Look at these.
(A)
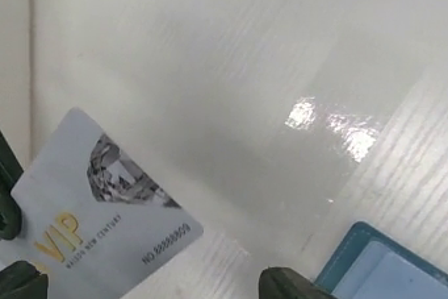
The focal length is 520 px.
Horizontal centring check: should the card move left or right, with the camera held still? Right.
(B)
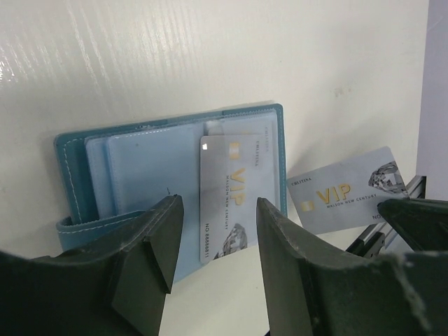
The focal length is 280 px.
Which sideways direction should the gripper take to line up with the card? Right.
